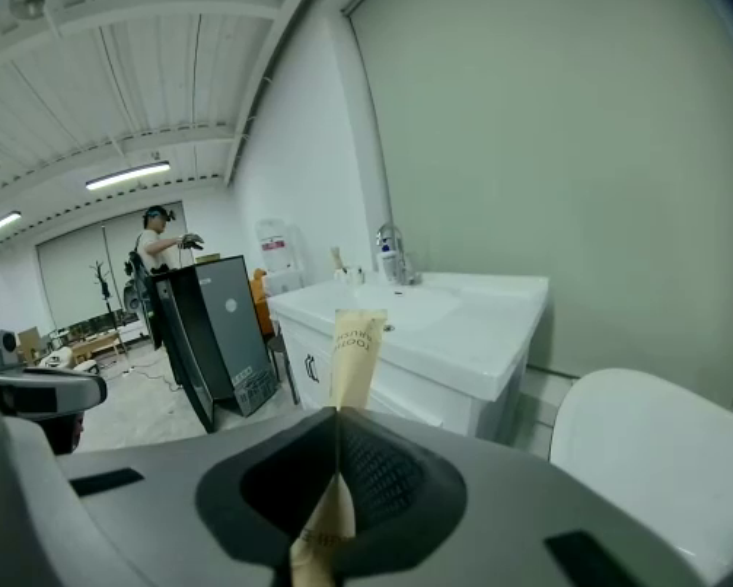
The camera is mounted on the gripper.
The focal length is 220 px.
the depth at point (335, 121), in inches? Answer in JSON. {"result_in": 41.0}
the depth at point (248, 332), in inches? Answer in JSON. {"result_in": 52.6}
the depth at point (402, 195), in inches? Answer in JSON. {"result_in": 42.3}
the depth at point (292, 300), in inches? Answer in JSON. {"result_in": 37.1}
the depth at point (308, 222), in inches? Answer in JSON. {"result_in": 62.1}
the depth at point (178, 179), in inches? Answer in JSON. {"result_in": 122.2}
